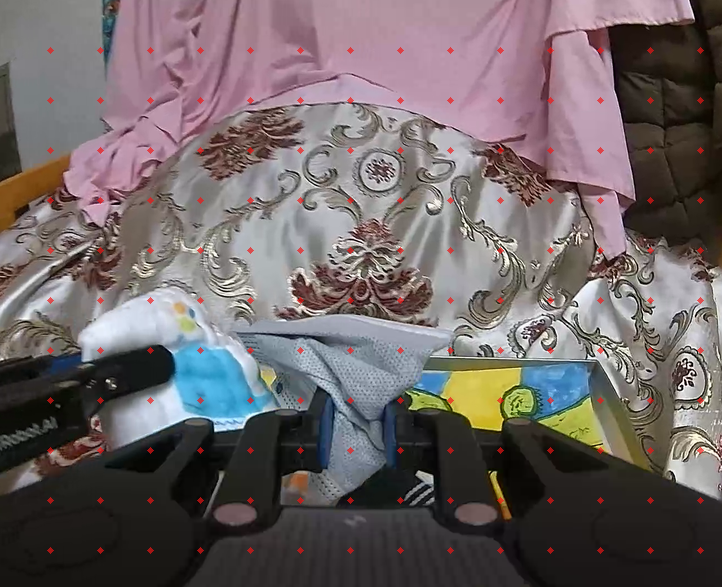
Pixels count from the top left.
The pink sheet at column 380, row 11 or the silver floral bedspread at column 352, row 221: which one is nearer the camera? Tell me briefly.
The silver floral bedspread is closer to the camera.
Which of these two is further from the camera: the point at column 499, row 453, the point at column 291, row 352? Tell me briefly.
The point at column 291, row 352, by depth.
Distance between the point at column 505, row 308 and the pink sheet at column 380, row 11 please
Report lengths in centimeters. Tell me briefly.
Just about 64.6 cm.
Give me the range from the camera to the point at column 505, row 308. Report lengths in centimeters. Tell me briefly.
About 42.3 cm from the camera.
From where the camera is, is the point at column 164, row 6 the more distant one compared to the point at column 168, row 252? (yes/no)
Yes
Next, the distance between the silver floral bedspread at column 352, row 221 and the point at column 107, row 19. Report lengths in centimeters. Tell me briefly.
It comes to 100.6 cm.
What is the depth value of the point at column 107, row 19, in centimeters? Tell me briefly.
Estimated at 76.9 cm.
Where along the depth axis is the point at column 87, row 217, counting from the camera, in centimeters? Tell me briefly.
Approximately 50.6 cm.
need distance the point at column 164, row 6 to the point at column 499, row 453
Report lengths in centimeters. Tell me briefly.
It comes to 107.4 cm.
